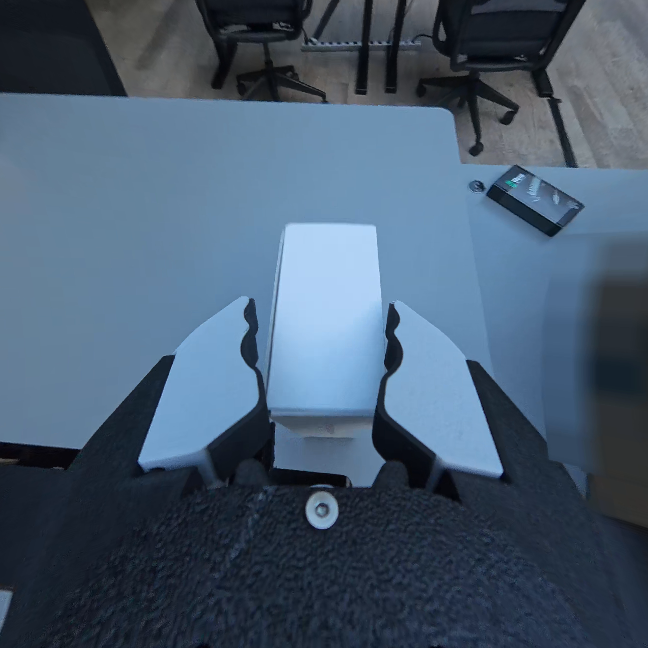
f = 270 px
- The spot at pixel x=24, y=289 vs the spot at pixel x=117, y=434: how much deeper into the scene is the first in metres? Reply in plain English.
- Compared with the spot at pixel x=117, y=434, the spot at pixel x=24, y=289 is farther from the lens by 0.288 m.
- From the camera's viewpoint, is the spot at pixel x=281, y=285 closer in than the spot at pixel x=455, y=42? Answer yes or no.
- Yes.
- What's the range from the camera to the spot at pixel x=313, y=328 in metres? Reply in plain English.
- The distance from the camera to the spot at pixel x=313, y=328 comes out to 0.130 m.
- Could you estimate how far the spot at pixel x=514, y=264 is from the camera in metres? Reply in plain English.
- The distance between the lens and the spot at pixel x=514, y=264 is 0.473 m.
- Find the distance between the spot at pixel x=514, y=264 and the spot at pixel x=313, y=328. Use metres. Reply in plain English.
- Taking depth into account, the spot at pixel x=514, y=264 and the spot at pixel x=313, y=328 are 0.492 m apart.
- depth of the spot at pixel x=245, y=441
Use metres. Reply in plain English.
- Looking through the camera, the spot at pixel x=245, y=441 is about 0.067 m away.
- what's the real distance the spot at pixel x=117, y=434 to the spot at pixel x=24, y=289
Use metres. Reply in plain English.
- Between the spot at pixel x=117, y=434 and the spot at pixel x=24, y=289, the distance is 0.451 m.
